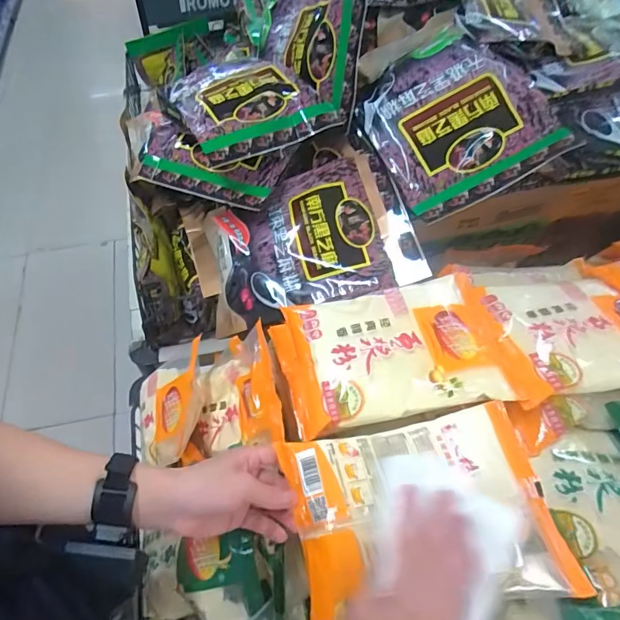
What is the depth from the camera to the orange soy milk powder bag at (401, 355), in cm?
51.8
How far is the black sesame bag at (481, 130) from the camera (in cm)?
64.6
